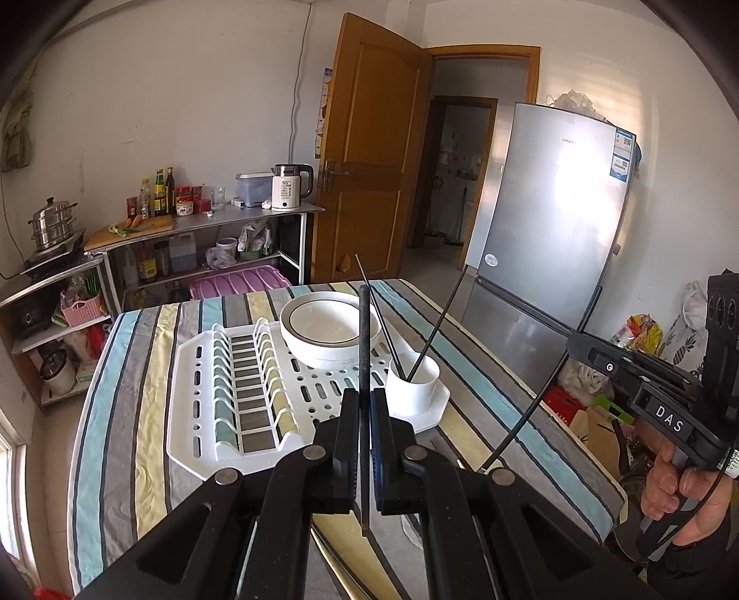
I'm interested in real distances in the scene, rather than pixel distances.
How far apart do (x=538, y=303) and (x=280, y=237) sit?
4.887 feet

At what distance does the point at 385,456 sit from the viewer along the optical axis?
77mm

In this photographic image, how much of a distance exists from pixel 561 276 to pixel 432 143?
2786 mm

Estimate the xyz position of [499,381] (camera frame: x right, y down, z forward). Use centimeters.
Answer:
(24.4, 10.5, 47.2)

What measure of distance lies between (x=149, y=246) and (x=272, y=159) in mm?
889

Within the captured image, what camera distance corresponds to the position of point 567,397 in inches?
39.81

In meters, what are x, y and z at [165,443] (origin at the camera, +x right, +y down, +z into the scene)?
(-0.257, 0.155, 0.274)

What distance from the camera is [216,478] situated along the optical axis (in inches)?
2.53

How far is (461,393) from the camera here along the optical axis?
43.7cm

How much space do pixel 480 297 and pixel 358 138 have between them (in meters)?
1.113

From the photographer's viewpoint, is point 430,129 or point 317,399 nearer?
point 317,399

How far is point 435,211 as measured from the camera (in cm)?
349.6

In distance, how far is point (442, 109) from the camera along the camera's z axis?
2.596 meters

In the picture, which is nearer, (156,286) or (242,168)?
(156,286)

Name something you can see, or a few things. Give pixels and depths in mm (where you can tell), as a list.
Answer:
- white cup (412,383)
- striped table (134,369): 359 mm
- grey fridge (549,249): 835 mm
- white bowl (330,330): 456 mm
- black chopstick (364,341): 149 mm
- white drying rack (208,415): 320 mm

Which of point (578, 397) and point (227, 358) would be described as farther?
point (578, 397)

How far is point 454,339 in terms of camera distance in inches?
22.36

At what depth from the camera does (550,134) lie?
671 millimetres
